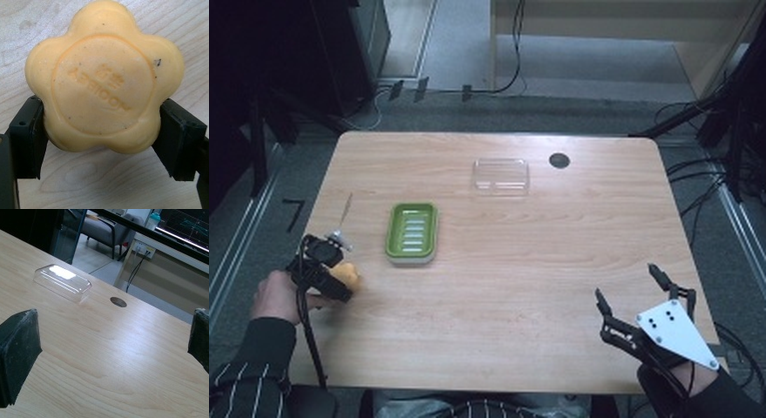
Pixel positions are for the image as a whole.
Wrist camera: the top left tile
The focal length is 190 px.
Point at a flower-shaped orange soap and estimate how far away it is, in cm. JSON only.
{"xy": [104, 78], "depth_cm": 7.0}
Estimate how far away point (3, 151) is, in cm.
6.4
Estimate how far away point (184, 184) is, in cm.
12.3
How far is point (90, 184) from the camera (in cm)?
12.9
